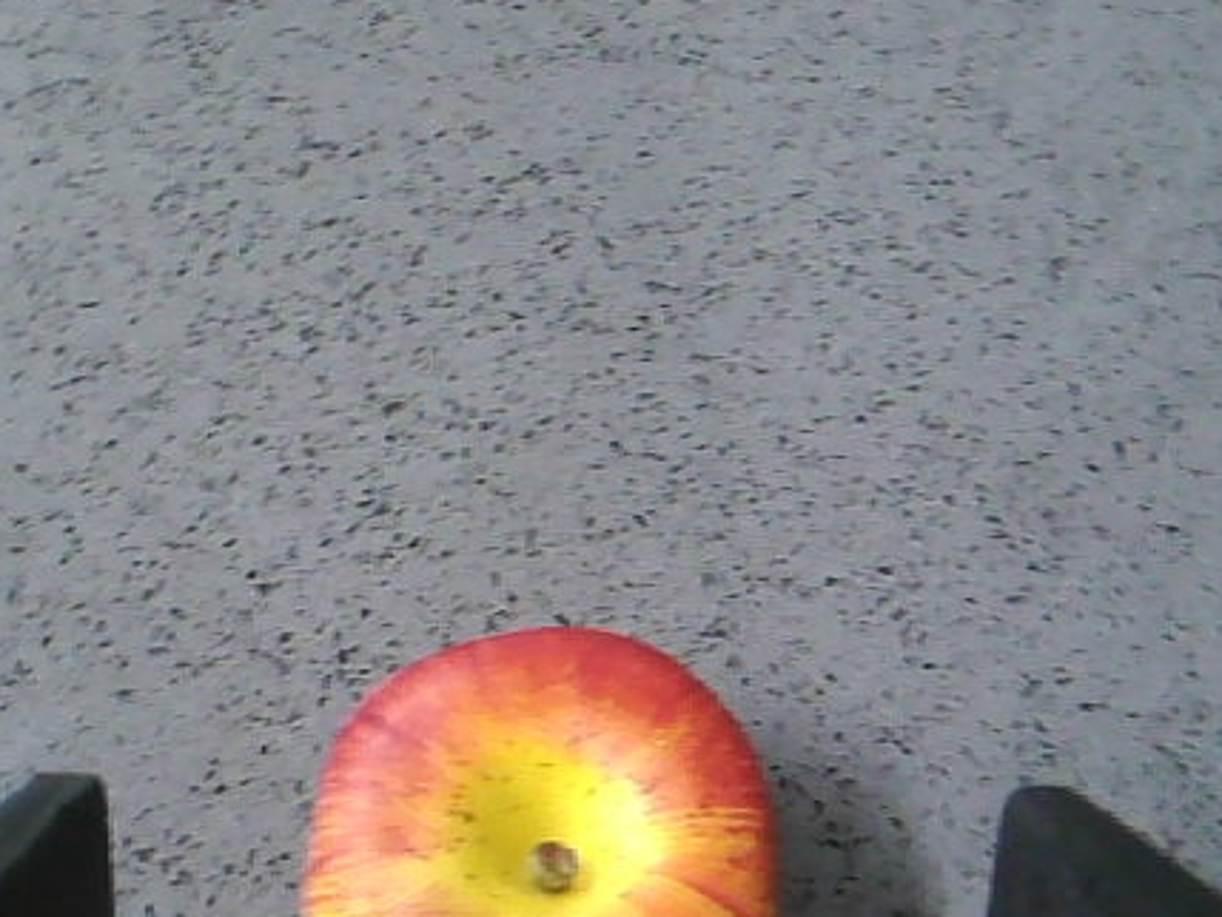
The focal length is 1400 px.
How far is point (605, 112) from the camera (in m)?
0.320
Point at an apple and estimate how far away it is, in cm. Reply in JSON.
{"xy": [542, 872], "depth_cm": 17.4}
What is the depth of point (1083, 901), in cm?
10.2
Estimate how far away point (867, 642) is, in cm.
26.1
